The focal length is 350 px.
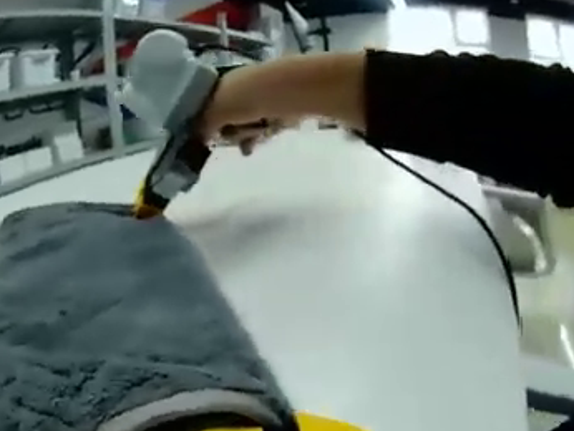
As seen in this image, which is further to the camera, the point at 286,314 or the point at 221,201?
the point at 221,201

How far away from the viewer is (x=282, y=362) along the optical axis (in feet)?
0.524

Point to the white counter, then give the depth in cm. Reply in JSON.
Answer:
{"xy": [369, 297], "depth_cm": 21.3}

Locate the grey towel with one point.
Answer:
(70,348)

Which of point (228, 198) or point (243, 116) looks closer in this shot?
point (243, 116)

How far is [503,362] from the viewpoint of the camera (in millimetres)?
141

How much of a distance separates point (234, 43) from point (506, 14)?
442.4cm

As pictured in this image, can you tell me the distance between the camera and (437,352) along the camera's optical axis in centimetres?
15.6

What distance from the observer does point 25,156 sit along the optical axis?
82.88 inches

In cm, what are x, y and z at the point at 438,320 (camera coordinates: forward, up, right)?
(18.2, -5.8, 8.8)

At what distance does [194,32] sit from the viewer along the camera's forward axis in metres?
3.365

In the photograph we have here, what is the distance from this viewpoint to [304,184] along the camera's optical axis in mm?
531

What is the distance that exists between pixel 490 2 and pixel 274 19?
3.613m

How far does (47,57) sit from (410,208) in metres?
2.484

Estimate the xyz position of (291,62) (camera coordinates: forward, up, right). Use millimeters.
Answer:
(287, 135, 4)

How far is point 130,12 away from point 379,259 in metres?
3.168

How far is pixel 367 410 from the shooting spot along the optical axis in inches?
4.96

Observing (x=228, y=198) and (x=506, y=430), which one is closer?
(x=506, y=430)

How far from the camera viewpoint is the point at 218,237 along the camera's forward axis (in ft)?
1.098
